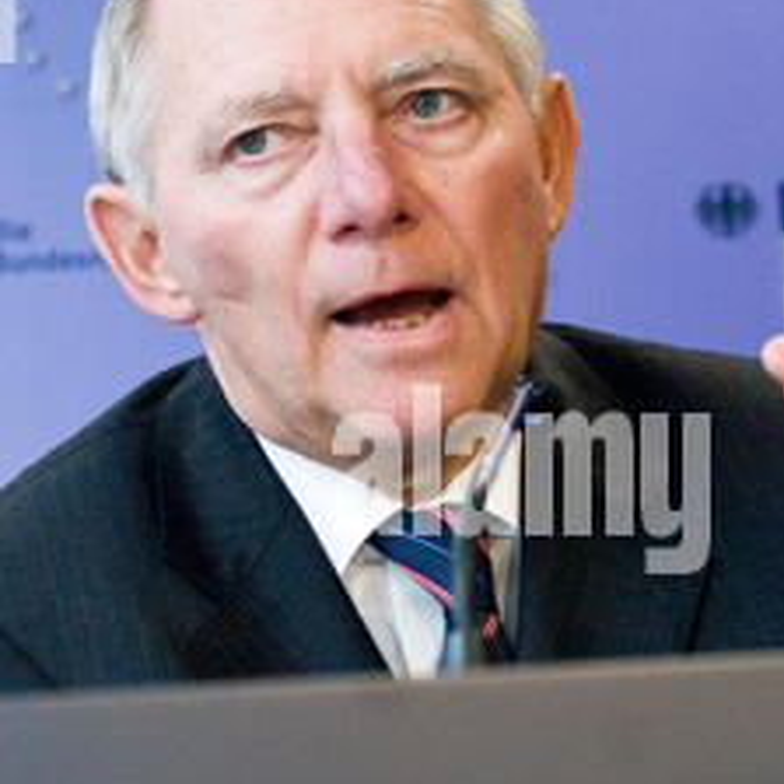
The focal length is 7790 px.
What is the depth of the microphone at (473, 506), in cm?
233.3
